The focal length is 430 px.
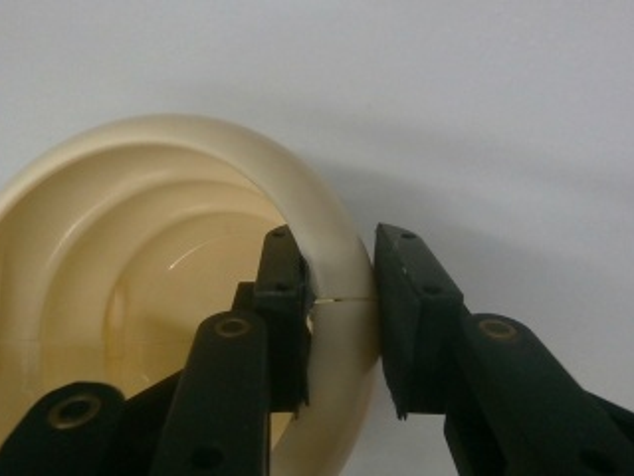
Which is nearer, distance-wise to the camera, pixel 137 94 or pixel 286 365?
pixel 286 365

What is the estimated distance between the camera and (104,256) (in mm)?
109

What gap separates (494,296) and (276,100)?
0.137 meters

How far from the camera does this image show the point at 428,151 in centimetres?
20.3

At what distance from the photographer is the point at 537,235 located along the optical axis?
0.620 ft

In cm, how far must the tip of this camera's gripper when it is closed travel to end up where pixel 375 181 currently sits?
9.7

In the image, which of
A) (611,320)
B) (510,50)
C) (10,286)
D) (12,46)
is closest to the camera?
(10,286)

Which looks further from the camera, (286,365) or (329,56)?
(329,56)

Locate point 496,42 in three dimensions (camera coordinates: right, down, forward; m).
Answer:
(0.088, -0.096, 0.216)

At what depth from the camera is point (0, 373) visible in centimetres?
9.0

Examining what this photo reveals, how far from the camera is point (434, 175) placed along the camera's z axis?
0.200 metres

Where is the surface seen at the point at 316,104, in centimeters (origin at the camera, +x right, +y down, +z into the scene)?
(-0.1, -6.7, 21.4)

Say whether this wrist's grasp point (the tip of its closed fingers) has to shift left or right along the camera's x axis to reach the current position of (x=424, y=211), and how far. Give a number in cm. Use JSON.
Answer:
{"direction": "right", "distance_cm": 4.5}

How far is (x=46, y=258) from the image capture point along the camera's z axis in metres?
0.095

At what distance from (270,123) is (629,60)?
0.563ft

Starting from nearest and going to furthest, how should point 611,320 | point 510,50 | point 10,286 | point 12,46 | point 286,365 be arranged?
point 286,365 < point 10,286 < point 611,320 < point 510,50 < point 12,46

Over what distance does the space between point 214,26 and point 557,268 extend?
0.682ft

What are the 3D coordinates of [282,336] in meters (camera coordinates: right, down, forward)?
(-0.005, 0.014, 0.063)

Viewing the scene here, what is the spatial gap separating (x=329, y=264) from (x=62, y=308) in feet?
0.228

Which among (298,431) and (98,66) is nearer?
(298,431)

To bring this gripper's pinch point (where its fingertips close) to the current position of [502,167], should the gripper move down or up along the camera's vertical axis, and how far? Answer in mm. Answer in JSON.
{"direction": "up", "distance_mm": 38}

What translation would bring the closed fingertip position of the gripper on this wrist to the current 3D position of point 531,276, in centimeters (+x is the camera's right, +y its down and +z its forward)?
(8.7, 1.0, 7.2)

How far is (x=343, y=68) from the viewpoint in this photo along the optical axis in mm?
219

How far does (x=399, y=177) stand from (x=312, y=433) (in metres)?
0.149

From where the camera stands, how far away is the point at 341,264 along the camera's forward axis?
0.077 metres

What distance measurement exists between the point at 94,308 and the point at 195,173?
4.7 centimetres

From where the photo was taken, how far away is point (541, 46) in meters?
0.213
